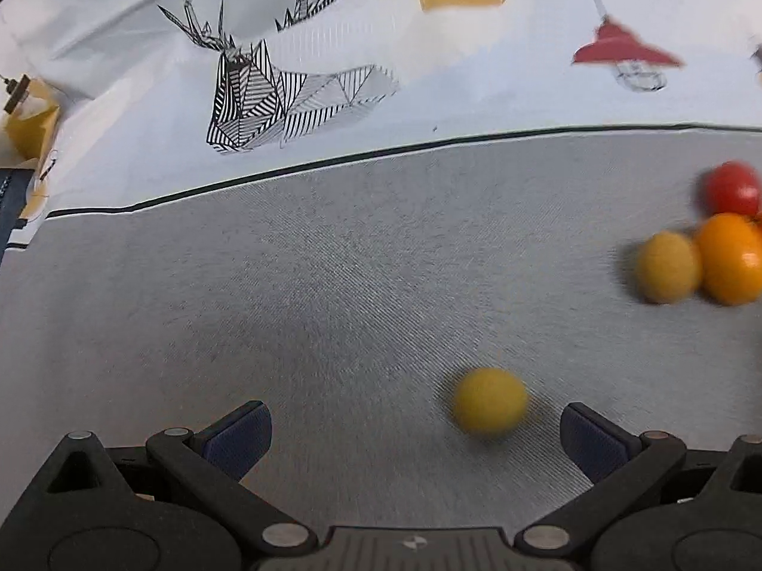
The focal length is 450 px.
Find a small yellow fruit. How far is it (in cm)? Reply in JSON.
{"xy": [489, 400], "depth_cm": 15.3}
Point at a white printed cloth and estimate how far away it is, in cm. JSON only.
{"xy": [371, 37], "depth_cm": 25.8}
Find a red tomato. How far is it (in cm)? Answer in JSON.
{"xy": [733, 188], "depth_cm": 16.3}
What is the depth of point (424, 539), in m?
0.06
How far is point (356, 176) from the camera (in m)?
0.22
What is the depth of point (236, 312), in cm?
19.4
